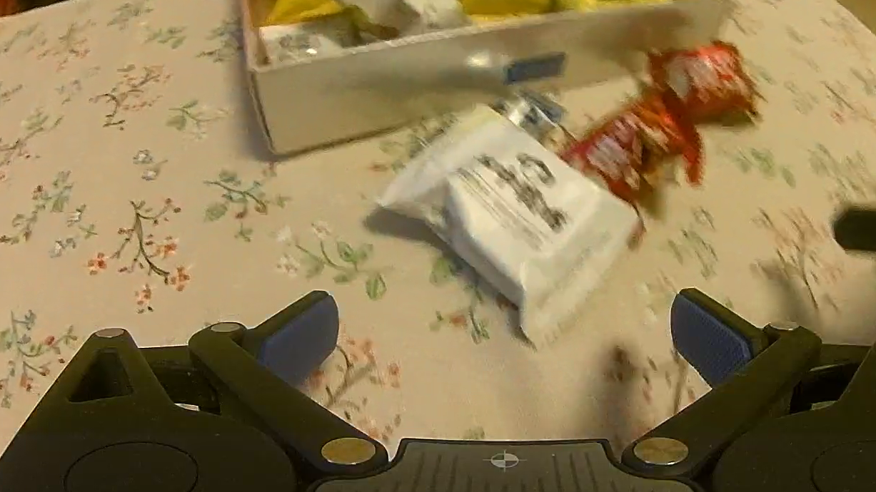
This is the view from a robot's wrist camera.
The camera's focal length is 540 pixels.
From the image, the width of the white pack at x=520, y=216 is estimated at 5 cm.
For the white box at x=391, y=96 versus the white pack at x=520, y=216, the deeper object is the white box.
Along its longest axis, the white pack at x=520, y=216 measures 8 cm.
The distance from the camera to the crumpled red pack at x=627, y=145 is 20 cm.
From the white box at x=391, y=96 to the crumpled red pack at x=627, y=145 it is 10 cm.
